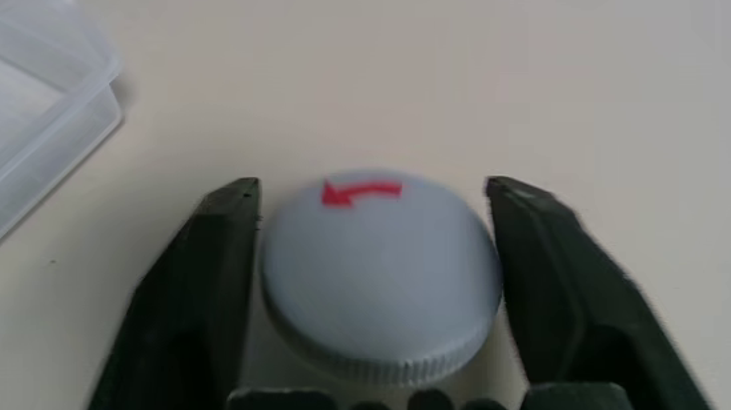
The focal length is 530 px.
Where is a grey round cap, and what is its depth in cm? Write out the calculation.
Location: (381, 273)
Edges: (263, 267), (501, 287)
Apparent span = √((501 − 263)² + (287 − 267)²) = 239 px
Real span ≈ 4.9 cm
Depth = focal length × real span / apparent span = 530 × 4.9 / 239 = 10.9 cm
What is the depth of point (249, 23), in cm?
19.3
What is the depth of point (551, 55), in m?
0.172
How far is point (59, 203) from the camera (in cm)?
15.5
